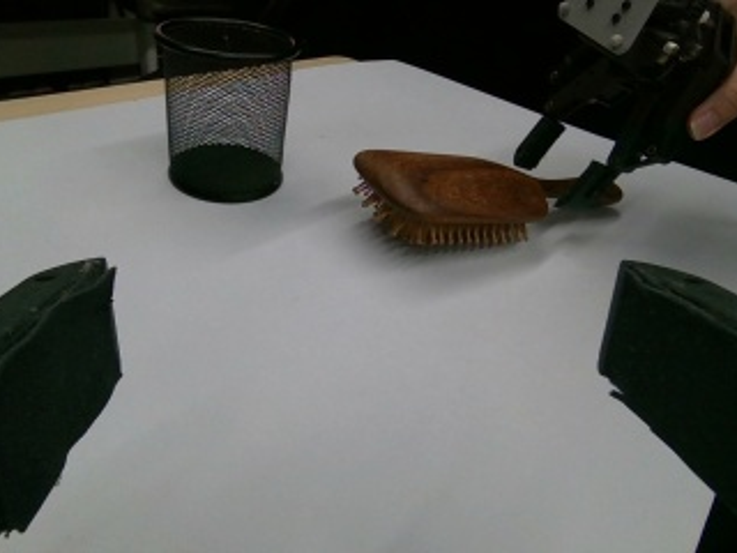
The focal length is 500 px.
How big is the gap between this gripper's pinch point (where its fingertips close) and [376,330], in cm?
15.6

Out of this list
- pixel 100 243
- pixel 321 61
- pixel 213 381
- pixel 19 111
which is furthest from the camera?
pixel 321 61

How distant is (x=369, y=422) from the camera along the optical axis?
0.218 metres

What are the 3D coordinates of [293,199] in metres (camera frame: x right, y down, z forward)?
(-0.055, -0.056, 0.358)

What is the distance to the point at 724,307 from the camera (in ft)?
0.246

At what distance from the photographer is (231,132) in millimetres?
309

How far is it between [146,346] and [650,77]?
0.324m

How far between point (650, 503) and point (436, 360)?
10.5 cm

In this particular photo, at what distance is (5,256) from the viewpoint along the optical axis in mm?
254

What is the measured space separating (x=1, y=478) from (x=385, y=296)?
0.239m

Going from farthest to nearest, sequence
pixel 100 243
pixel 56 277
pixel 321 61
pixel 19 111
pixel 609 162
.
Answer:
pixel 321 61
pixel 19 111
pixel 609 162
pixel 100 243
pixel 56 277

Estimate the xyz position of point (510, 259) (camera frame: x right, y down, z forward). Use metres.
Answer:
(0.095, -0.012, 0.347)

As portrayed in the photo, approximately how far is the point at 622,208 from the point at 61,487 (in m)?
0.448

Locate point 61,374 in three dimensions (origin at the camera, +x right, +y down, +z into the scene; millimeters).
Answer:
(-45, 14, 70)

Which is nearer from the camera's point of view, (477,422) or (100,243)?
(477,422)

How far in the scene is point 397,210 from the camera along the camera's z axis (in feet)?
0.986

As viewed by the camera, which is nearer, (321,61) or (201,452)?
(201,452)

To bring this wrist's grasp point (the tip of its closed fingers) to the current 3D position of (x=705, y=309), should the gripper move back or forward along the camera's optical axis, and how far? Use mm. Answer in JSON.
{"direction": "back", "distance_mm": 37}

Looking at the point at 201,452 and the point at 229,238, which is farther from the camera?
the point at 229,238

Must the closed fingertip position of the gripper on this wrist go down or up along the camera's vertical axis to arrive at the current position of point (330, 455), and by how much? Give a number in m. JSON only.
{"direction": "down", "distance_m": 0.070}

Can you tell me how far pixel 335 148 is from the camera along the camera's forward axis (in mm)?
440

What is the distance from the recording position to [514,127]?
565 millimetres

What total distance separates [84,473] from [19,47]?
1771 mm

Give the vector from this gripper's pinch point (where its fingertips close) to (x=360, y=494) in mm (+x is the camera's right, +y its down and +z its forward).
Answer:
(-4, 81, 79)

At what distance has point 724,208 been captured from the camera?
48.5cm

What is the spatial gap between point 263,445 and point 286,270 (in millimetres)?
117

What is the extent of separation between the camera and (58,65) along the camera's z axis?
1545 mm
